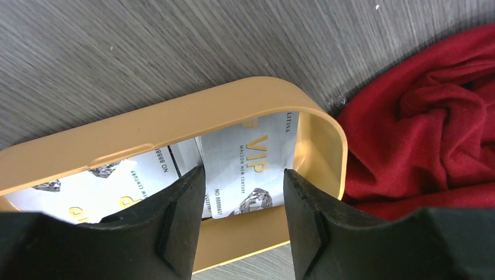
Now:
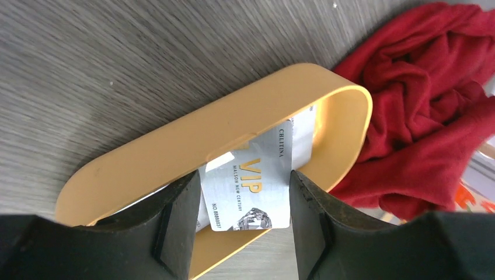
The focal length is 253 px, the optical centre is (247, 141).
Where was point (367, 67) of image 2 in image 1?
[407, 91]
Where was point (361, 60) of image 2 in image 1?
[401, 78]
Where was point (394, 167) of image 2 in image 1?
hidden
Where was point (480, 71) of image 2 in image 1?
out of view
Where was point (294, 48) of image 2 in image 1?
[319, 47]
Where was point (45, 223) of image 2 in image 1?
on the gripper
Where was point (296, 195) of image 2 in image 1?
on the gripper
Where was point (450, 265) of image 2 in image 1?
on the gripper
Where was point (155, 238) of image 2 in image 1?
on the gripper
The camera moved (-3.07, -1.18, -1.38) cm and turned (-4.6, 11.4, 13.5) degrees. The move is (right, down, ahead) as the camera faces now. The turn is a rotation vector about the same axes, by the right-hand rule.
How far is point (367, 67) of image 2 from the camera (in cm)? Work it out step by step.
Match in image 1: (407, 91)
Lens distortion: small
With the camera's turn undone = (407, 91) rotated by (4.6, -11.4, -13.5) degrees = (330, 47)
Disparity in x = 330 - 367 = -37 px
Pixels from centre = 330 - 247 = 83 px
Depth = (focal length · move right - pixels from centre · move ahead) / disparity = (253 · (-3.07) - 83 · (-1.38)) / (-37) = (-776.71 - (-114.54)) / (-37) = -662.17 / (-37) = 17.9 cm
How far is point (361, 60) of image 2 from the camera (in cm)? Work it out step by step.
Match in image 1: (401, 78)
Lens distortion: small
With the camera's turn undone = (401, 78) rotated by (4.6, -11.4, -13.5) degrees = (323, 36)
Disparity in x = 323 - 361 = -38 px
Pixels from centre = 323 - 247 = 76 px
Depth = (focal length · move right - pixels from centre · move ahead) / disparity = (253 · (-3.07) - 76 · (-1.38)) / (-38) = (-776.71 - (-104.88)) / (-38) = -671.83 / (-38) = 17.7 cm
